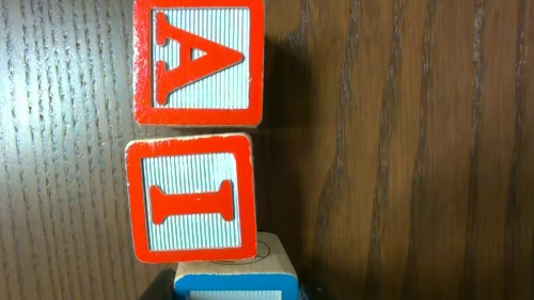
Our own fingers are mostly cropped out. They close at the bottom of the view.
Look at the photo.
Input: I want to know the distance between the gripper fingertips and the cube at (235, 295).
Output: My estimate: 1.6 centimeters.
